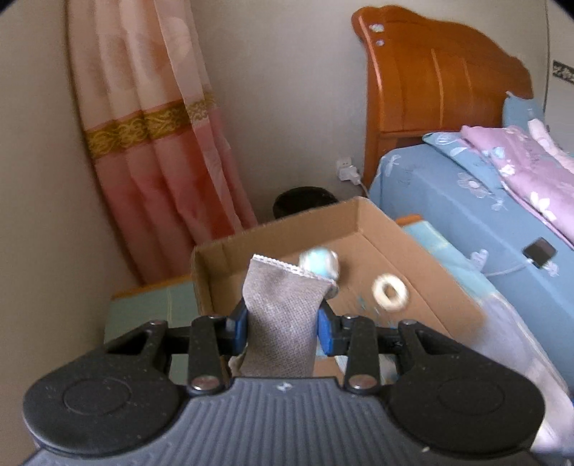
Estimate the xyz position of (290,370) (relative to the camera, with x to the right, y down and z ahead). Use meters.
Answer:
(0.003, 0.066, 0.124)

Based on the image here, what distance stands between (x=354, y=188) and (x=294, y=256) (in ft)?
3.24

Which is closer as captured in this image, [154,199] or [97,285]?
[97,285]

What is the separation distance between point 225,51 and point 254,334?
0.94 m

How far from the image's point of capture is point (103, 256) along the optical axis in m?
0.45

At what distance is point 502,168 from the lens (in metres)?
0.68

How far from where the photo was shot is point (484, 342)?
249 mm

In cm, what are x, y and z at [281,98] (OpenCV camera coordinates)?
(-0.7, -54.0, 91.0)

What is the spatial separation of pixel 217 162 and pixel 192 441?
0.66m

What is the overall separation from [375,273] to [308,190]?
0.84 metres

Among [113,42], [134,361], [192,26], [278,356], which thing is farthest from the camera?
[192,26]

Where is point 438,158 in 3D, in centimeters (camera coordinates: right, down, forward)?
(62.0, -32.7, 90.3)

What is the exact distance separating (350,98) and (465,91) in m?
0.63

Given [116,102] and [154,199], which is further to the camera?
[154,199]

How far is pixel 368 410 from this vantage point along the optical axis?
4.9 centimetres

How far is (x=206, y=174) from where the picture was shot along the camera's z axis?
23.62 inches

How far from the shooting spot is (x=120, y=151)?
1.524 ft

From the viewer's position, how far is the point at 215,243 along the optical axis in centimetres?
33.4

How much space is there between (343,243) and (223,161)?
461 mm

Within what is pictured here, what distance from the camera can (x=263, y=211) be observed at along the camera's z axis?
3.858 ft

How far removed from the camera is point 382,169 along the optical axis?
0.99 meters

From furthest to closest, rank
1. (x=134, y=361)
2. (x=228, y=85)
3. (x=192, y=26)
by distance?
(x=228, y=85), (x=192, y=26), (x=134, y=361)

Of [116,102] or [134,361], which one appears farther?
[116,102]
